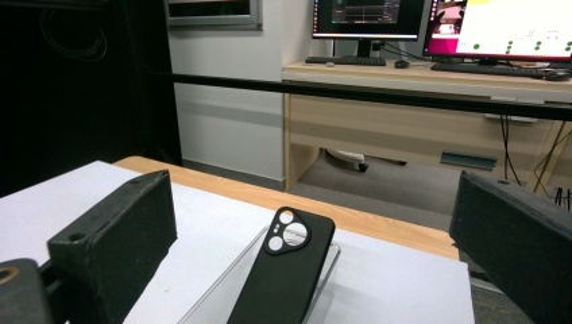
Between the point at (231, 81) and the point at (252, 294), the one that lies farther from the camera is the point at (231, 81).
The z-distance from the camera to the point at (549, 92) is 1060 mm.
The scene depth at the phone case at (286, 269) is 325 mm.
The distance from the camera to the point at (325, 307) is 323 mm.
Of the point at (47, 92) and the point at (315, 292), the more distant from the viewpoint is the point at (47, 92).
